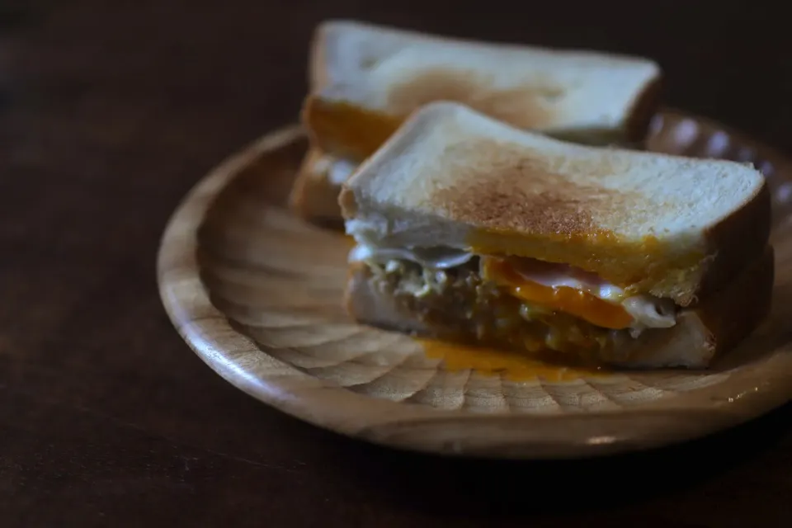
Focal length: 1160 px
Taking the white bread slice at (560, 205) as the reference, point (416, 64) is farther away by 0.093 m.
Measured in 3D, the distance from the sandwich at (556, 244) to the runny yolk at (556, 295) is 0.014 m.
The runny yolk at (556, 295) appears at a camera distance of 0.311 m.
Between point (343, 155) and point (116, 394), the greater distance from the camera belongs to point (343, 155).
Measured in 3D, the distance from point (343, 155) to the white bread slice at (560, 205) is 0.091 m.
